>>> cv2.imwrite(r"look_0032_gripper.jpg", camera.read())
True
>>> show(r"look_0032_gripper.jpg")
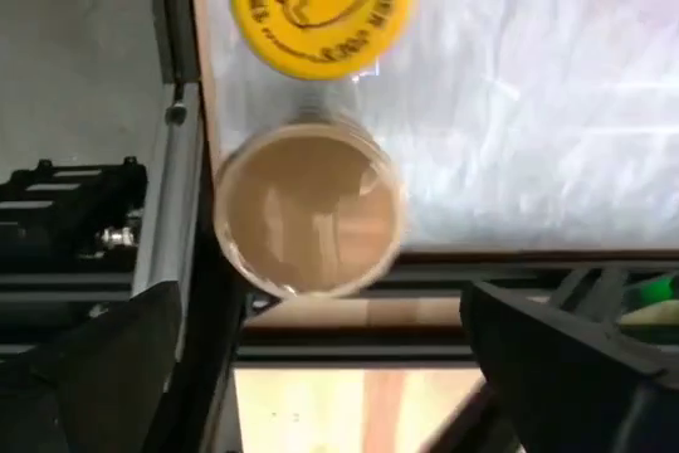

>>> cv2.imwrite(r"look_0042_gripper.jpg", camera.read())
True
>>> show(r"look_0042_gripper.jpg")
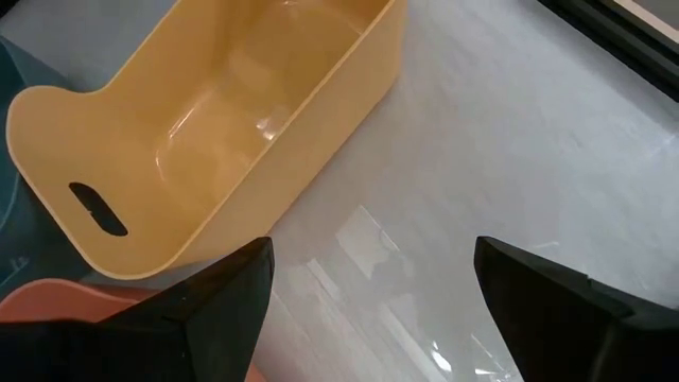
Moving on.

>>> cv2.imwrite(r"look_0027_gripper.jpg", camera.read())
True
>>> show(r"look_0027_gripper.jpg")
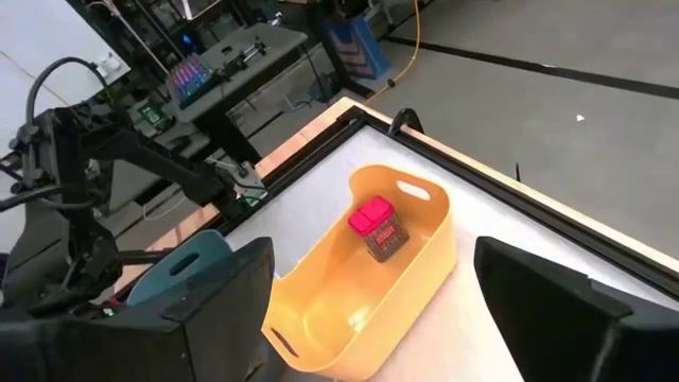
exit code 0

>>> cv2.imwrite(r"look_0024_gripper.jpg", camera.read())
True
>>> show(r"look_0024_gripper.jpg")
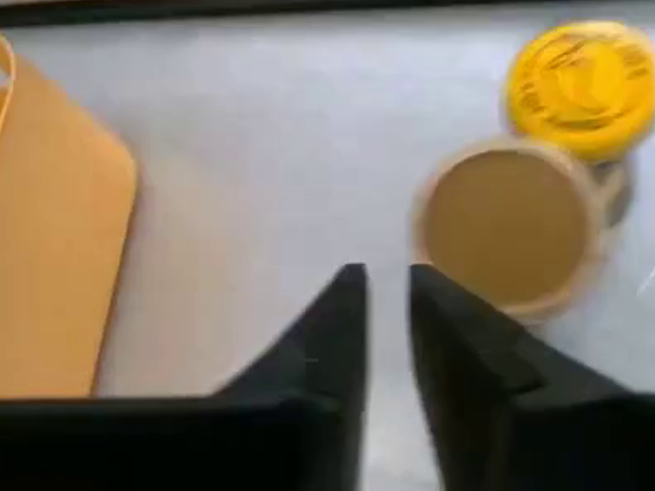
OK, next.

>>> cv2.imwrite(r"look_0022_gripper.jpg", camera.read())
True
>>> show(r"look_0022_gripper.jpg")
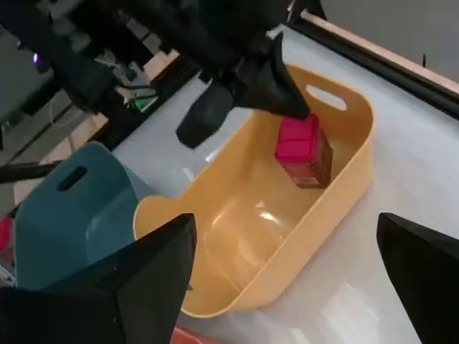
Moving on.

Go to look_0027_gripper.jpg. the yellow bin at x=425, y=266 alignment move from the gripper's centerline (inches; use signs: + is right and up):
(3.3, -6.7)
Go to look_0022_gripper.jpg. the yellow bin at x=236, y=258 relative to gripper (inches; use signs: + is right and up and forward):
(-1.6, -8.0, 10.2)
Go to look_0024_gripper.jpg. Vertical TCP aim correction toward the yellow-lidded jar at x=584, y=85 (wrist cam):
up
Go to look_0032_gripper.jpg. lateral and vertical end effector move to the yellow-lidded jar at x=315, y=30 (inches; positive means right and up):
(-0.1, 2.7)
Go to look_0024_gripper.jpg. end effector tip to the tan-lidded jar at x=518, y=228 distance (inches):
2.7
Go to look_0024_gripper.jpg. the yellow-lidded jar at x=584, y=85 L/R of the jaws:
right
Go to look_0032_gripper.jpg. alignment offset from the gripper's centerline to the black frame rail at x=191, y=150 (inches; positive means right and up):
(-2.5, 0.6)
